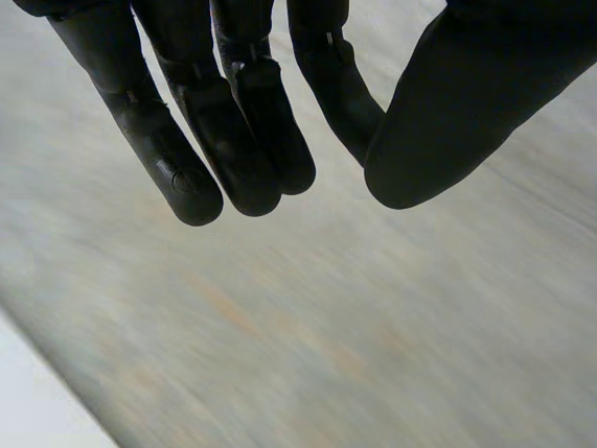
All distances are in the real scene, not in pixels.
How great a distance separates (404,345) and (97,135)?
54.1 centimetres

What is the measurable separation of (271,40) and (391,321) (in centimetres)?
43.4

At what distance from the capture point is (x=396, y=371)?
0.474m

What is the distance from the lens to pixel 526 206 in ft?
1.559

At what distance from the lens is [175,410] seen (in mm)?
522

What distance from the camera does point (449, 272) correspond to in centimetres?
48.2

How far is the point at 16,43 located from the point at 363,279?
720mm

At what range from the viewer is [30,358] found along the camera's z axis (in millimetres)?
563

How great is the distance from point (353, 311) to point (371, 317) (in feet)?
0.073

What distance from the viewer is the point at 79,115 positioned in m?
0.651

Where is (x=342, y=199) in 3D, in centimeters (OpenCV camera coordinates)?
(5.7, -3.1, 53.2)

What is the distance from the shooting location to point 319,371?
49.4cm

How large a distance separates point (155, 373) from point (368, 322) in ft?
0.938

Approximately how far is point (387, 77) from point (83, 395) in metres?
0.593

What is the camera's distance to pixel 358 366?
485 mm

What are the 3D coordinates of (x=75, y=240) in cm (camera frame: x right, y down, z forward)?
(-32.8, 2.5, 60.4)

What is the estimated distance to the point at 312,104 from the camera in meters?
0.568

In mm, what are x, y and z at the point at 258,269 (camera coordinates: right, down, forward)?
(-52, 60, 537)
